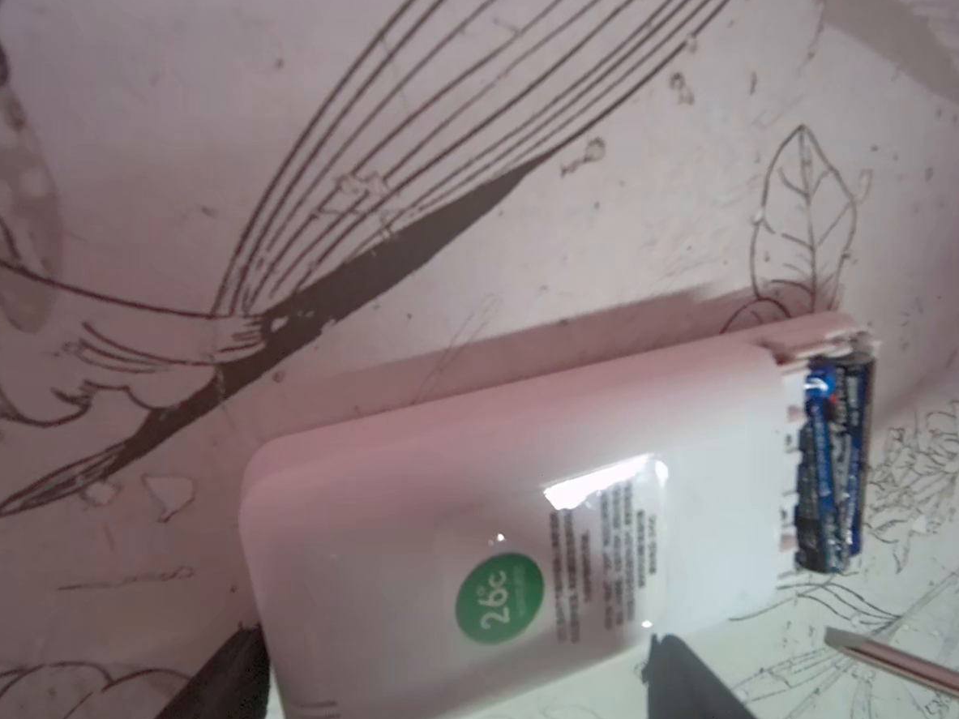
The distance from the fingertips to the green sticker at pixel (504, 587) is 0.02 metres.
